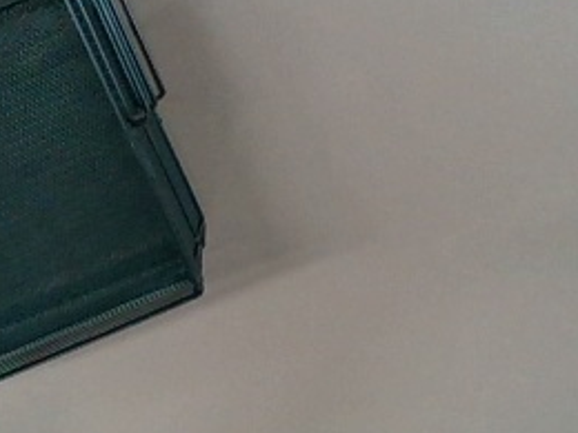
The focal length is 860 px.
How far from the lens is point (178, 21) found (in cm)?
61.6

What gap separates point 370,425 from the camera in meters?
0.71

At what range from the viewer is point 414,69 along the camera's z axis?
2.093 feet

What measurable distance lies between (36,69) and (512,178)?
0.36 metres

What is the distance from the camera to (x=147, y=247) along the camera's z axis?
65.0 centimetres

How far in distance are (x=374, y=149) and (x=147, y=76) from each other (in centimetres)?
17.7

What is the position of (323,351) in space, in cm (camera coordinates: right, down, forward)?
(2.6, 10.7, 69.1)

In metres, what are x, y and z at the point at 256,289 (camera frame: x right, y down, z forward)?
(-0.026, 0.057, 0.673)

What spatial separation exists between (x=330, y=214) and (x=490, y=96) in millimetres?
147

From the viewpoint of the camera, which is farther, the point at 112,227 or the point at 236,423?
the point at 236,423

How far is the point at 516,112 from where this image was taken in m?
0.65

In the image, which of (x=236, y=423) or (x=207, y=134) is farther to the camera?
(x=236, y=423)

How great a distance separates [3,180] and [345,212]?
259 mm

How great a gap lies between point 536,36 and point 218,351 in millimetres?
340

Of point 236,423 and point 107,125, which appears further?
point 236,423

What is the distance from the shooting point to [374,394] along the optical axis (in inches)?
27.70

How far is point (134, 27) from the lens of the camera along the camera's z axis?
60.9 cm

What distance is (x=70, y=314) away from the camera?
572 mm

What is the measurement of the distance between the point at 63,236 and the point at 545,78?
1.243 feet

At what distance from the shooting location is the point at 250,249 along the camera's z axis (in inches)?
26.14

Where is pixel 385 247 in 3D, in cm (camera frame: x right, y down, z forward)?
(7.3, 2.4, 67.2)
